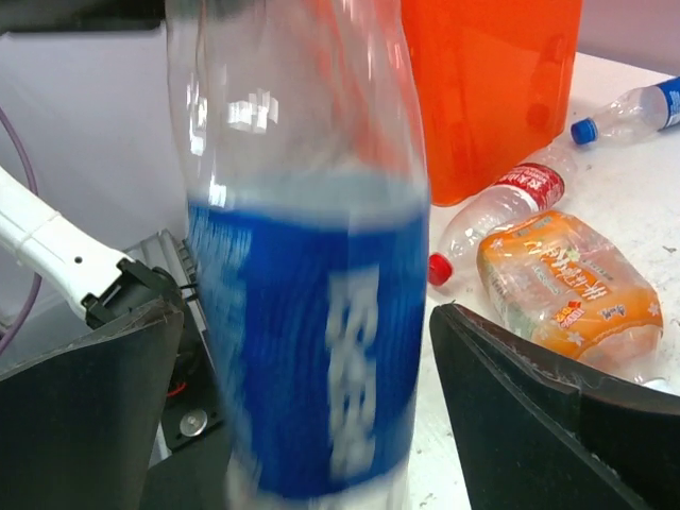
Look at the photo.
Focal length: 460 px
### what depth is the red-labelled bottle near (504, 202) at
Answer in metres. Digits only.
0.516

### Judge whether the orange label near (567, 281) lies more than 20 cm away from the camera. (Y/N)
Y

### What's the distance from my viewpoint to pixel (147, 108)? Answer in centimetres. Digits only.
62.7

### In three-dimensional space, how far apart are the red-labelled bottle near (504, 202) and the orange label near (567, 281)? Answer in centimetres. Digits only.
14.2

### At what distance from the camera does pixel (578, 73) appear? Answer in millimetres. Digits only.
745

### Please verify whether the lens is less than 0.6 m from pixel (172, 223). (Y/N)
N

